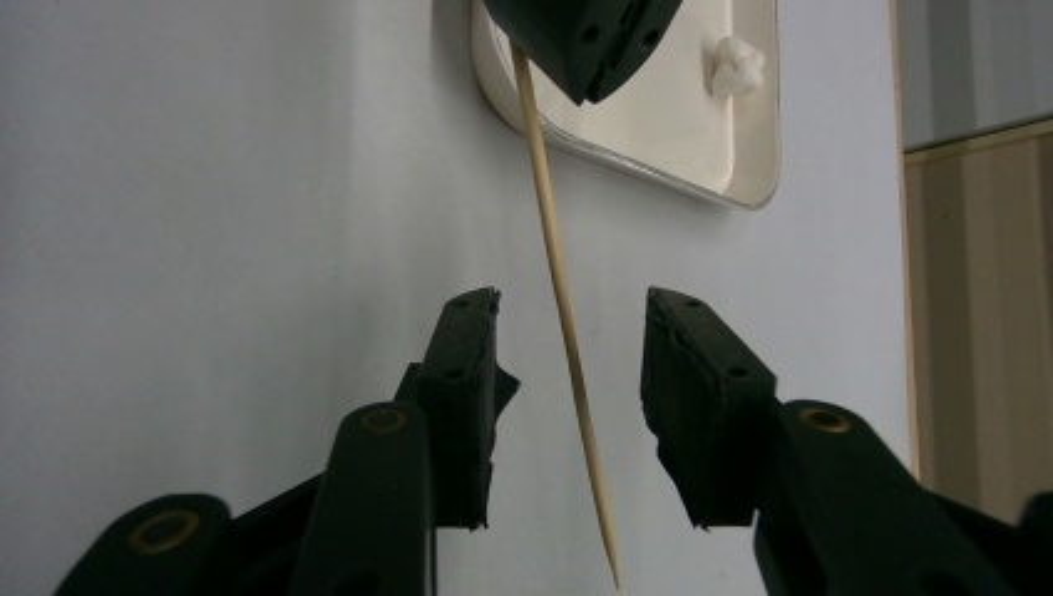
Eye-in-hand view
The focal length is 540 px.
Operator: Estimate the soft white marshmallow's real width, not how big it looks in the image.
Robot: 1.7 centimeters.
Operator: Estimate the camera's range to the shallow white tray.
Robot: 21.0 centimeters.
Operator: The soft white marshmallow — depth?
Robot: 21.3 centimeters.
